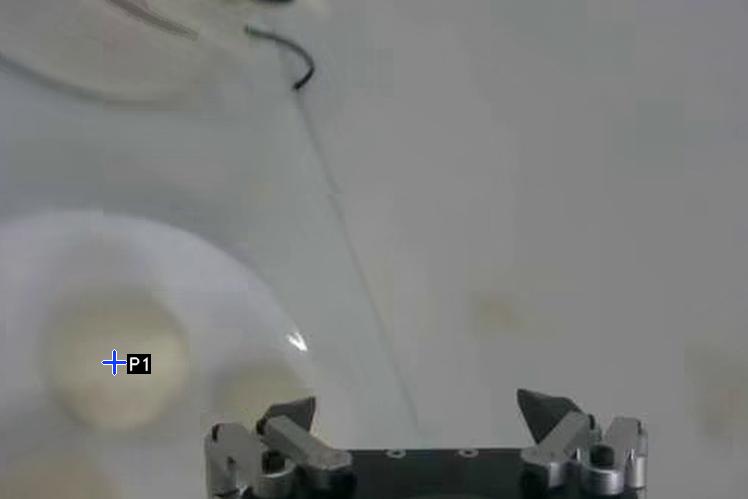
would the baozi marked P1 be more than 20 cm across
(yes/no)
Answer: no
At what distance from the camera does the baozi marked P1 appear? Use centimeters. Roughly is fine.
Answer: 30 cm
